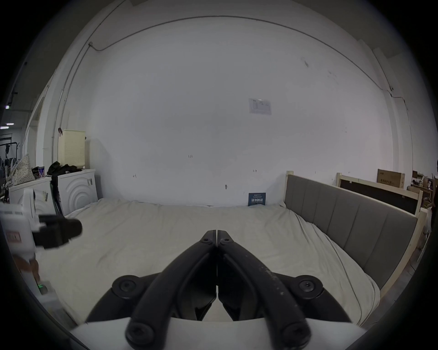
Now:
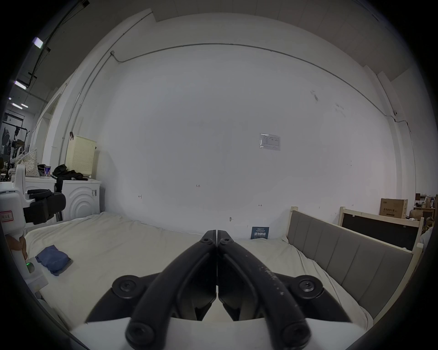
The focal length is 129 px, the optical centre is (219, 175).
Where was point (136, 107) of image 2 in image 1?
[121, 89]
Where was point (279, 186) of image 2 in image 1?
[273, 150]
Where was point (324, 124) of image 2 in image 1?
[316, 90]
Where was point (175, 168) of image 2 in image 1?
[166, 141]
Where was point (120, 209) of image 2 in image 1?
[117, 192]
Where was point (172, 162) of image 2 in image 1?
[162, 136]
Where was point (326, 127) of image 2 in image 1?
[318, 93]
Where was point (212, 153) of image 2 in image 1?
[201, 122]
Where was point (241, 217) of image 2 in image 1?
[237, 184]
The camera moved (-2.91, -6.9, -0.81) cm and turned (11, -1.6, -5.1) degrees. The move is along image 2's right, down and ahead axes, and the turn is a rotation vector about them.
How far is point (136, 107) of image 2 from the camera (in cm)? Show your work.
In image 1: (121, 89)
Lens distortion: too large to triangulate
Depth ≈ 130.5 cm
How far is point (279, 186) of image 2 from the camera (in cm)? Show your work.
In image 1: (273, 150)
Lens distortion: too large to triangulate
Depth ≈ 119.4 cm
